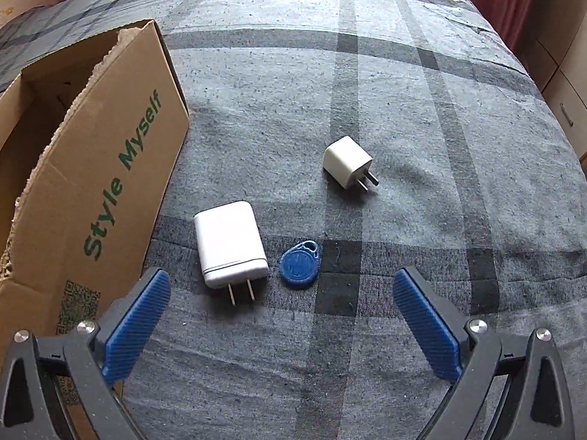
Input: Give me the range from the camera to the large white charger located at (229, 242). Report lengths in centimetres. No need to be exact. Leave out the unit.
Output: 17
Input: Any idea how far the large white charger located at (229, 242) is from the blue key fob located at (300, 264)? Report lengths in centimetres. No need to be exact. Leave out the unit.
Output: 5
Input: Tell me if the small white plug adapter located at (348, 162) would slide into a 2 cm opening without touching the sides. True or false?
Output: False
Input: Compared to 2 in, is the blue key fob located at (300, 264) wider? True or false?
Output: False
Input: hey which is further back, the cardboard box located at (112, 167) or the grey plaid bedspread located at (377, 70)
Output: grey plaid bedspread
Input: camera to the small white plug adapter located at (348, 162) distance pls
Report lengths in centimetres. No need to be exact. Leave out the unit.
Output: 20
